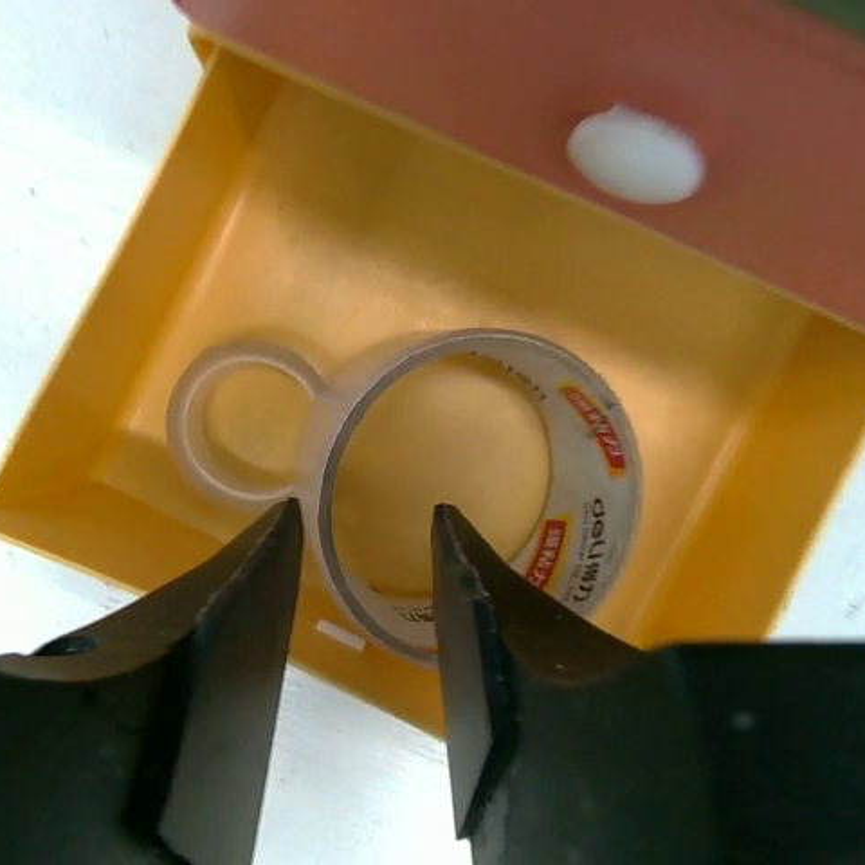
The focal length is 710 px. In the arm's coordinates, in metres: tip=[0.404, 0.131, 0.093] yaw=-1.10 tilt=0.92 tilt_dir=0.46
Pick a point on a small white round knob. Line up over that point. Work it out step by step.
Small white round knob: at (633, 154)
Spot straight below the gripper: (371, 502)
Error right in the picture ≈ 0.041 m
Error up in the picture ≈ 0.061 m
Picture right, in the arm's axes = (cos(yaw), sin(yaw)) = (cos(-1.10), sin(-1.10)) = (0.454, -0.891)
Picture up, in the arm's axes = (-sin(yaw), cos(yaw)) = (0.891, 0.454)
Move = error right · picture right + error up · picture up = 0.041 · (0.454, -0.891) + 0.061 · (0.891, 0.454) = (0.073, -0.009) m
Goal = tip + move = (0.404, 0.131) + (0.073, -0.009) = (0.477, 0.122) m
Length of the move = √(0.073² + (-0.009)²) = 0.074 m
Lined up before moving (within 0.02 m)? 0.074 ≥ 0.02, so no
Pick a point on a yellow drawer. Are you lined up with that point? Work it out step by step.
Yellow drawer: at (309, 224)
Spot straight below the gripper: (371, 502)
Error right in the picture ≈ -0.021 m
Error up in the picture ≈ 0.088 m
Picture right, in the arm's axes = (cos(yaw), sin(yaw)) = (cos(-1.10), sin(-1.10)) = (0.454, -0.891)
Picture up, in the arm's axes = (-sin(yaw), cos(yaw)) = (0.891, 0.454)
Move = error right · picture right + error up · picture up = -0.021 · (0.454, -0.891) + 0.088 · (0.891, 0.454) = (0.069, 0.059) m
Goal = tip + move = (0.404, 0.131) + (0.069, 0.059) = (0.473, 0.190) m
Length of the move = √(0.069² + 0.059²) = 0.091 m
Lined up (within 0.02 m)? 0.091 ≥ 0.02, so no
